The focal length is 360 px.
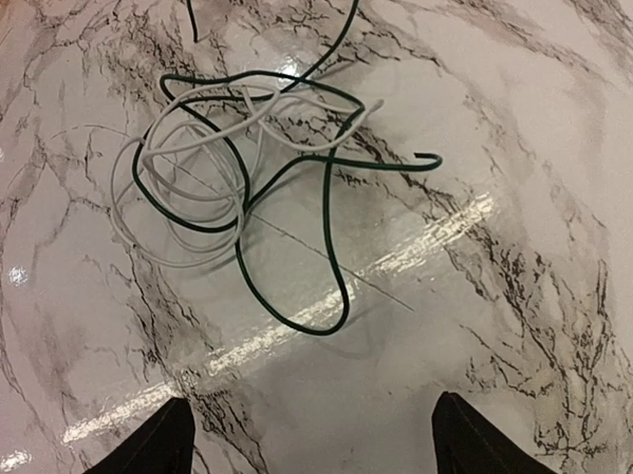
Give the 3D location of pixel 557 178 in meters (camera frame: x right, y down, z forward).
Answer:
(0.094, -0.023, 0.120)

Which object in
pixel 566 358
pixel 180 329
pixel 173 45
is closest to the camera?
pixel 566 358

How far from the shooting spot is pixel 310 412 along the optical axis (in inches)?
4.84

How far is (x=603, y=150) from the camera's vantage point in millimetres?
118

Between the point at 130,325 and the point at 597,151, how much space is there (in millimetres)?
213

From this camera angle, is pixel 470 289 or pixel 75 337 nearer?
pixel 470 289

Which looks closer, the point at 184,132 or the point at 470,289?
the point at 470,289

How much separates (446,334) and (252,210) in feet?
0.280

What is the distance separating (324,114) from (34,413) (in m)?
0.218

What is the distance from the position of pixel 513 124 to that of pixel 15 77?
0.328m

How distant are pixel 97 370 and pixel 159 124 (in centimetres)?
11.9

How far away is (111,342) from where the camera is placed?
0.141 meters

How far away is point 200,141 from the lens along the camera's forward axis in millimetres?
149

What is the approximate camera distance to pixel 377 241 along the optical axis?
129mm

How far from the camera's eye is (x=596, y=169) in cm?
11.8

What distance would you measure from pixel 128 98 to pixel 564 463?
0.855 ft

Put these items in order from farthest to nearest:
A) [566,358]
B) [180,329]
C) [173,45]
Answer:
[173,45], [180,329], [566,358]

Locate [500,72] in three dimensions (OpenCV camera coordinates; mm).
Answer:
(79, -70, 131)

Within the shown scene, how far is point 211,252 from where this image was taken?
139 mm

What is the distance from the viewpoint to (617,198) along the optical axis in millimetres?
114

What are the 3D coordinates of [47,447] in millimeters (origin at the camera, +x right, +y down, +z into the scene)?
(-149, 117, 140)

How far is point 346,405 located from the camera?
0.397 ft

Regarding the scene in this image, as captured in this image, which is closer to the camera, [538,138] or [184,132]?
[538,138]
